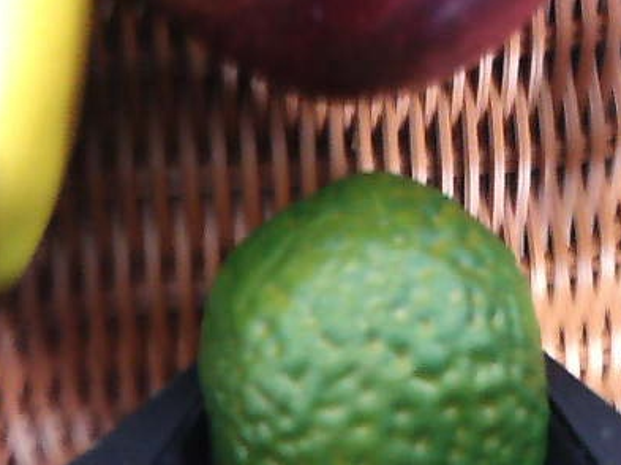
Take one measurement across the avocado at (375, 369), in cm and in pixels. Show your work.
Actual size ≈ 4.4 cm
Endpoints: (199, 369), (545, 369)
Size in pixels = 545 - 199 = 346 px
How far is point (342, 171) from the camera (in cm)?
14.3
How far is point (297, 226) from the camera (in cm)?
9.4
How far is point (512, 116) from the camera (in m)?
0.146
